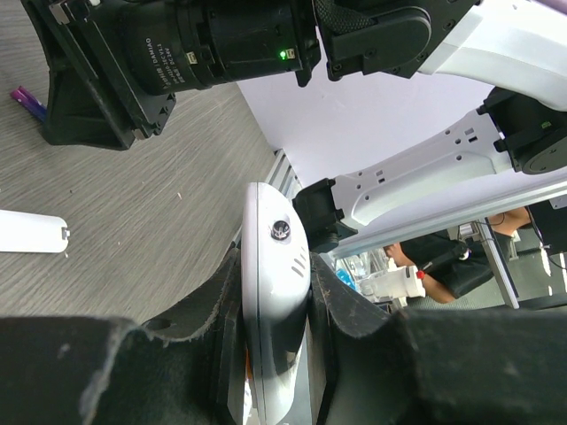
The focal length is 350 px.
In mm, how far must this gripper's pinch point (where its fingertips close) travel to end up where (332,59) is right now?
119

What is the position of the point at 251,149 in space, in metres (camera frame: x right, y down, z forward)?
(-0.060, -0.118, 0.630)

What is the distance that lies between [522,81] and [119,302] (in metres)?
0.360

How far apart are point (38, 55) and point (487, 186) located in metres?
0.781

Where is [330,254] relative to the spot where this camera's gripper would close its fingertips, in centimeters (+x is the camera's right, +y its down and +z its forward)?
(11.4, 7.8, 68.3)

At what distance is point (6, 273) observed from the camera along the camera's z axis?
8.47 inches

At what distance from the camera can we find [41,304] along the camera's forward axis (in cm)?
22.8

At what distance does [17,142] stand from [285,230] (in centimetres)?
25.3

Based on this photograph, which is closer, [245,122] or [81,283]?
[81,283]

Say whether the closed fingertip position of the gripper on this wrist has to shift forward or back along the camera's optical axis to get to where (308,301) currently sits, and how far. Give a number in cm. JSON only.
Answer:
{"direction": "back", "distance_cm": 4.6}

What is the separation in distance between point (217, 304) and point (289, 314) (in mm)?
19

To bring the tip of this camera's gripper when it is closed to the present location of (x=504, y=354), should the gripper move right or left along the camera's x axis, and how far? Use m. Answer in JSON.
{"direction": "right", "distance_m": 0.024}

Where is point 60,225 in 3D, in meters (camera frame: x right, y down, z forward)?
(-0.162, 0.008, 0.249)

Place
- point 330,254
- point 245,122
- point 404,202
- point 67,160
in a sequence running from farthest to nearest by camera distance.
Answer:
1. point 330,254
2. point 245,122
3. point 404,202
4. point 67,160

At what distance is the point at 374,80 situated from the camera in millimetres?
674

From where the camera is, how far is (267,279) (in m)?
0.085

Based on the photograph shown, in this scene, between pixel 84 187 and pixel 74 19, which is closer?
pixel 74 19

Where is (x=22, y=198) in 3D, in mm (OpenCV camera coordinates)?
(-181, -11, 238)

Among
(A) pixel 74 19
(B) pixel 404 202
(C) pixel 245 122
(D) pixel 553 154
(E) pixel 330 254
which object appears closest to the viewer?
(A) pixel 74 19

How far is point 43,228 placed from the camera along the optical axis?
0.240 m

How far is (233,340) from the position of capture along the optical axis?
84 mm

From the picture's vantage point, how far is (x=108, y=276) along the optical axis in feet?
0.919

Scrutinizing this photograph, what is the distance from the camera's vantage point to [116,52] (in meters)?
0.199

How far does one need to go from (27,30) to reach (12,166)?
0.129m

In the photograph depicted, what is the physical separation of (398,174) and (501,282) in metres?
0.690

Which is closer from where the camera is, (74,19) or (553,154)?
(74,19)

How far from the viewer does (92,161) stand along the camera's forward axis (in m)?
0.302
